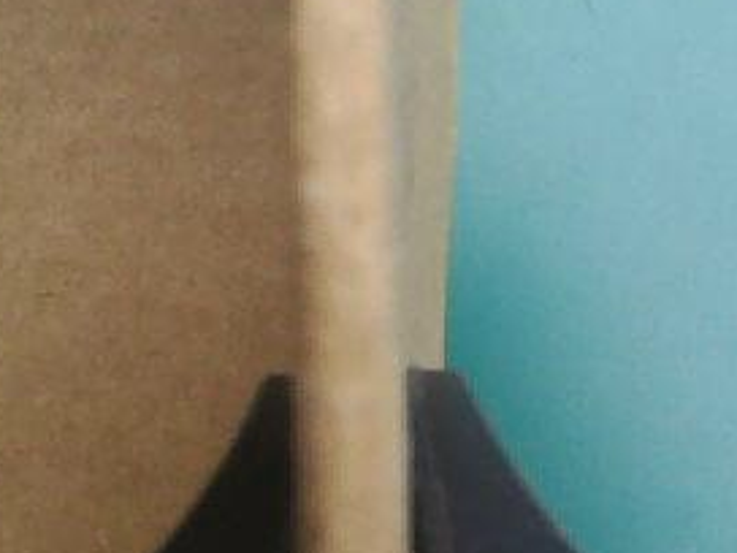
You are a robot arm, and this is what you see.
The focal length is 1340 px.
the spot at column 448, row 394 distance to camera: 0.12 metres.
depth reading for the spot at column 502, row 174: 0.37 metres.
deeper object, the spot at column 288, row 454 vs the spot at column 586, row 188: The spot at column 586, row 188.
